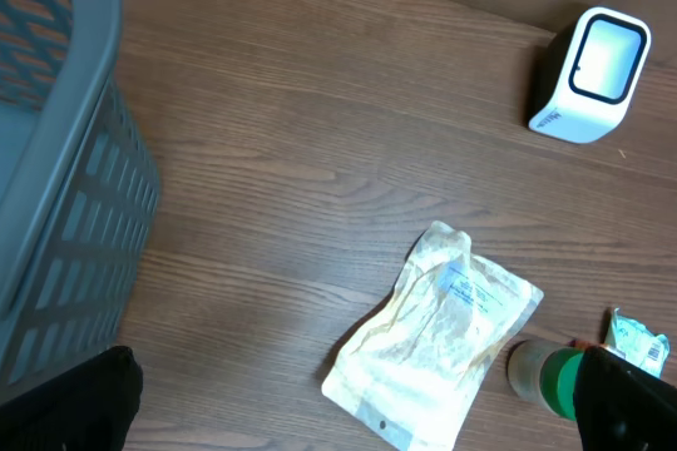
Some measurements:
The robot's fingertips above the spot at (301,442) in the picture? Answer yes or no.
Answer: yes
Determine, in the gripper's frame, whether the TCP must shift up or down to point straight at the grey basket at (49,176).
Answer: up
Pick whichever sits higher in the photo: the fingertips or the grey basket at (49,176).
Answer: the grey basket at (49,176)
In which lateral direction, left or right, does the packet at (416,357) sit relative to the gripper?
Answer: right
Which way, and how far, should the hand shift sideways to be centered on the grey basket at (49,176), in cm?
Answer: left: 11.2 cm
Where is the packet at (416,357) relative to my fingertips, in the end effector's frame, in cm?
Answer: right: 8.0 cm, down: 23.0 cm, forward: 24.3 cm
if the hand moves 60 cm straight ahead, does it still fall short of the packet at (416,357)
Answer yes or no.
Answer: no
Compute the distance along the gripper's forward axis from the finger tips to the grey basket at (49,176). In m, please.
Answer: ~0.079 m
